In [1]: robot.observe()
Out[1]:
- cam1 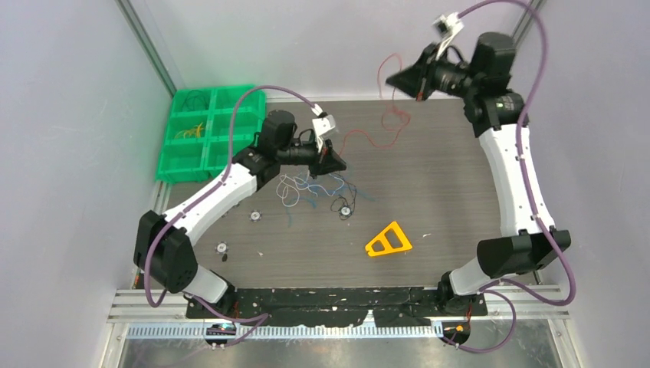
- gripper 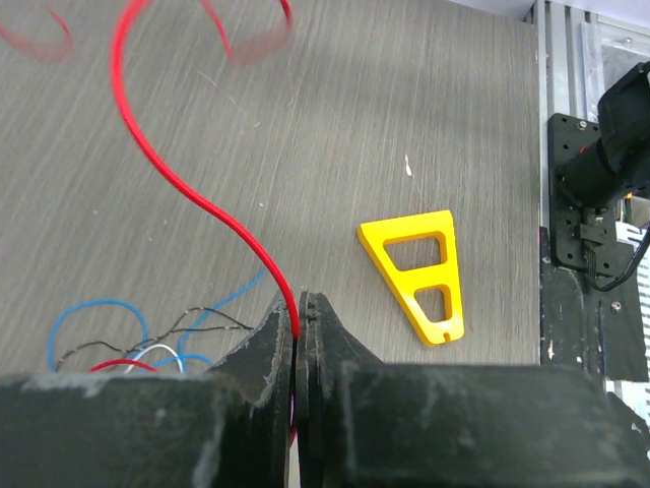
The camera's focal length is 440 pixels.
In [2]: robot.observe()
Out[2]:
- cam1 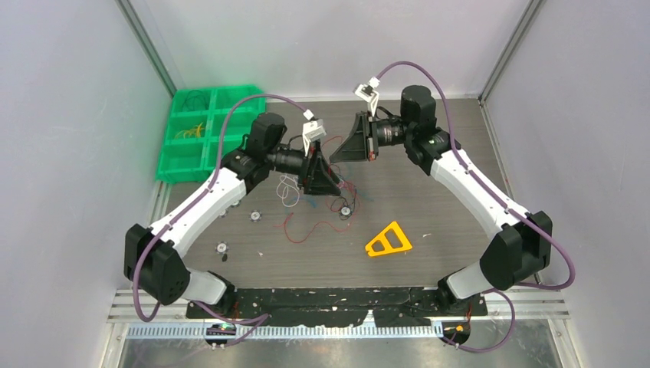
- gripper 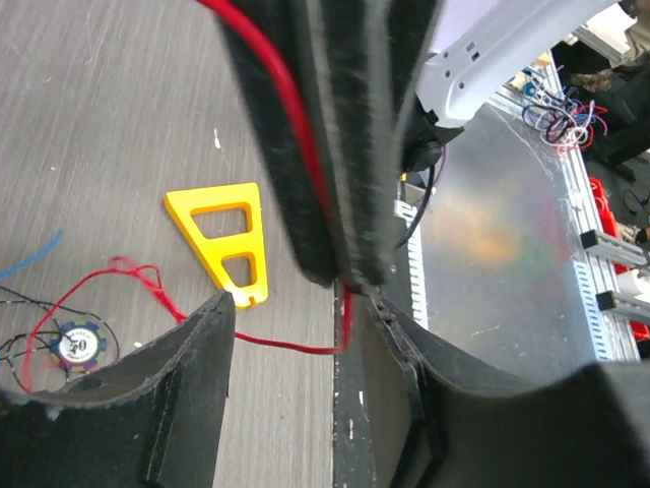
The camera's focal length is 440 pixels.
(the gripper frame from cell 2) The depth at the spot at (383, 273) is 66 mm.
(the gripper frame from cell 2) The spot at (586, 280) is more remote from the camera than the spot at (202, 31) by 223 mm.
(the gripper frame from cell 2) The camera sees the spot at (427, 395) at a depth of 71 mm.
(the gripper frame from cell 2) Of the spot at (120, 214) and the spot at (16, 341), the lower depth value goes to the spot at (16, 341).
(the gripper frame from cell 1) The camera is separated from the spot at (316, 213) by 436 mm.
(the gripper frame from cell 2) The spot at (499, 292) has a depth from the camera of 621 mm.
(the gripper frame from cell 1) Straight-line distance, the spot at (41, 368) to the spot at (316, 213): 271 mm.
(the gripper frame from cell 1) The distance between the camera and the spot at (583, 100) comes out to 563 mm.
